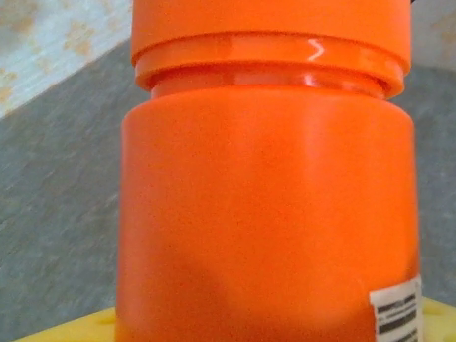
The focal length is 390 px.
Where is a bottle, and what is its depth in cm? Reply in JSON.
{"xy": [265, 227], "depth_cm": 5.0}
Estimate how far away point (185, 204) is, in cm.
5.1
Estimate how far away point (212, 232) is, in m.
0.05
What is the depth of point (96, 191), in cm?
38.3
